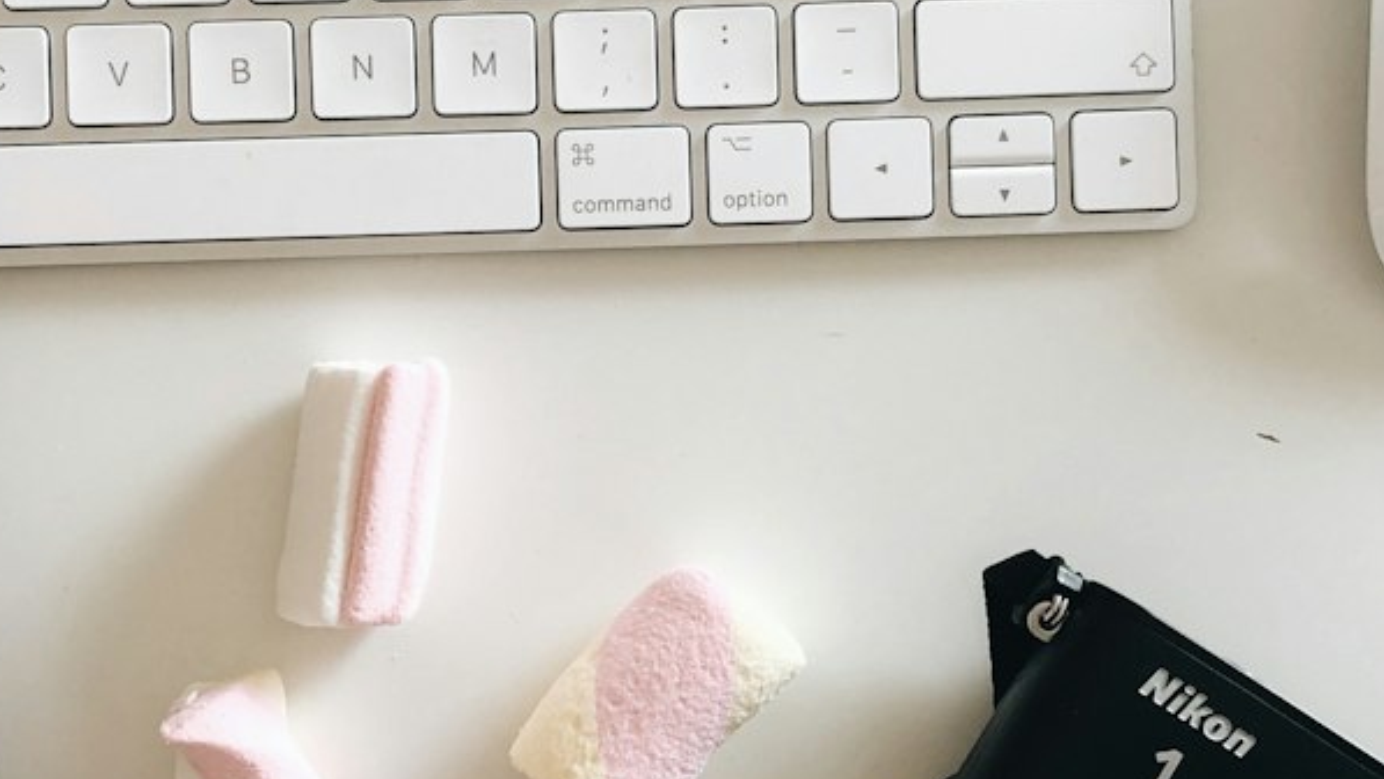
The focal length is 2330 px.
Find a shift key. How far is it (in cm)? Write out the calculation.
Pixel: (1046, 47)
Edge pixels: (919, 49), (1176, 40)
Span in pixels = √((1176 - 919)² + (49 - 40)²) = 257 px
Actual span ≈ 4.0 cm
Distance = focal length · actual span / span in pixels = 2330 · 4.0 / 257 = 36.3 cm
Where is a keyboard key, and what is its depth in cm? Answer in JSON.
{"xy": [244, 188], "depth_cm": 36.2}
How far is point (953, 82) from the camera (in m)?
0.363
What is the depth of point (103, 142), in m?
0.362
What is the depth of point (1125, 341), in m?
0.368
